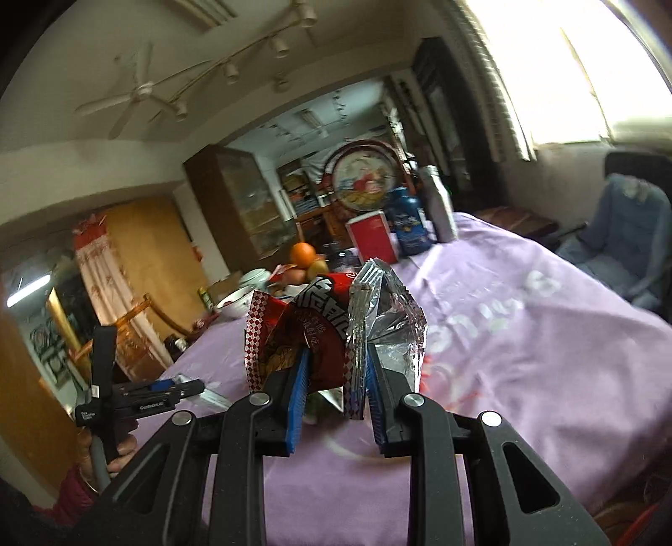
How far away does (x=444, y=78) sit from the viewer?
1.238 metres

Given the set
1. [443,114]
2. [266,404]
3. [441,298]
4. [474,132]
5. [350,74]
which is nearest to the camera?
[266,404]

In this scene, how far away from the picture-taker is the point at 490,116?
3.163 feet

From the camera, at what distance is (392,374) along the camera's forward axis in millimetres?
91

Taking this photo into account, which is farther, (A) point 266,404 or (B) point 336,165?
(B) point 336,165

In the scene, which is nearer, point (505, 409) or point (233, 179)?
point (505, 409)

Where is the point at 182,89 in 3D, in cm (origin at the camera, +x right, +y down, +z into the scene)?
(-121.5, -153.6, 129.4)

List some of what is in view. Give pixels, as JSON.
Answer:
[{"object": "ceiling fan", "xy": [134, 98]}]

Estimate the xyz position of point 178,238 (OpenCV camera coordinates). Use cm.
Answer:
(-169.0, -50.6, 233.0)

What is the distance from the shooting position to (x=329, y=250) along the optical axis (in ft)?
2.084

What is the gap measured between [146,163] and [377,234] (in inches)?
95.03

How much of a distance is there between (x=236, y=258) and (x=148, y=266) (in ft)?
3.227

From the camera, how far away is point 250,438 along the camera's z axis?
2.38 inches

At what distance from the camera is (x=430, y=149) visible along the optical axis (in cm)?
220.7

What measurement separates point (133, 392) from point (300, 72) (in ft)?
9.201

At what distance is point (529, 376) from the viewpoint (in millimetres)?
198

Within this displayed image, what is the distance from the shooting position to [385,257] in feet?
2.192

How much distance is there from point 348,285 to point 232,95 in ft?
9.112
